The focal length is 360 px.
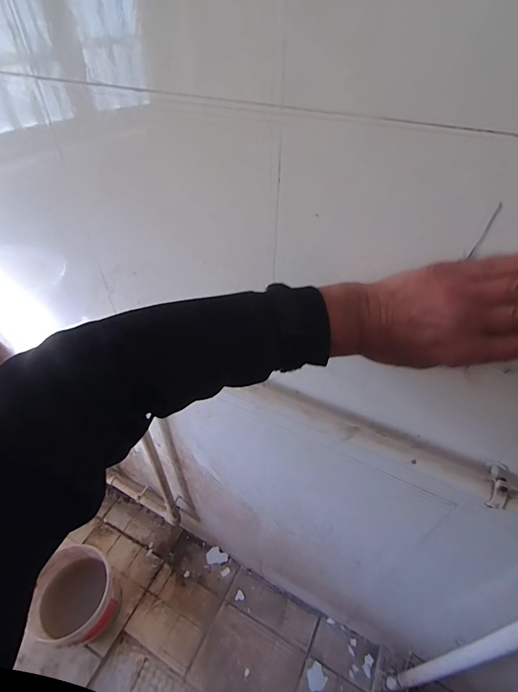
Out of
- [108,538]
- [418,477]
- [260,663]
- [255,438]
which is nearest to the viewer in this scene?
[418,477]

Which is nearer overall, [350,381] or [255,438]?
[350,381]

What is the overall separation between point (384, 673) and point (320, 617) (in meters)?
0.224

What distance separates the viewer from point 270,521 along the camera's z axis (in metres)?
0.904

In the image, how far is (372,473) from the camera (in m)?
0.568

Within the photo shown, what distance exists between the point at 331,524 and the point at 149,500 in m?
0.735

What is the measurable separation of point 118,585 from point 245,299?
4.536 ft

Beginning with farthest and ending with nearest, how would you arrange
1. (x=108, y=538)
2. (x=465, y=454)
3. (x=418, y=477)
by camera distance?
1. (x=108, y=538)
2. (x=418, y=477)
3. (x=465, y=454)

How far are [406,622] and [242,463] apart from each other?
0.595m

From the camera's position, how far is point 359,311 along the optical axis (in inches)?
12.10

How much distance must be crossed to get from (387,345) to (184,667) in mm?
1334

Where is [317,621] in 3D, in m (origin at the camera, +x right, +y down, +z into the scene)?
(0.196, 0.922, 1.200)

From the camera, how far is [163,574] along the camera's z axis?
1.298 meters

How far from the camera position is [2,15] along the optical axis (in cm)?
52.6

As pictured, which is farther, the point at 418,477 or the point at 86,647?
the point at 86,647

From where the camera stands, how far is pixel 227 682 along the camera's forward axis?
1092 millimetres

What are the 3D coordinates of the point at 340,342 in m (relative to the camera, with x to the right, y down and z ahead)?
(0.073, -0.003, 0.322)

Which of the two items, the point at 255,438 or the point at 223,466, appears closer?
the point at 255,438

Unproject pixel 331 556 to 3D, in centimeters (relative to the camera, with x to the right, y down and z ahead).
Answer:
(17.2, 49.7, 84.8)

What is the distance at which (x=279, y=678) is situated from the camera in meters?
1.093

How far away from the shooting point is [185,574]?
129.0cm

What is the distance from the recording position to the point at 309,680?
1094mm

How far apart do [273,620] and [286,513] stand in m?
0.657
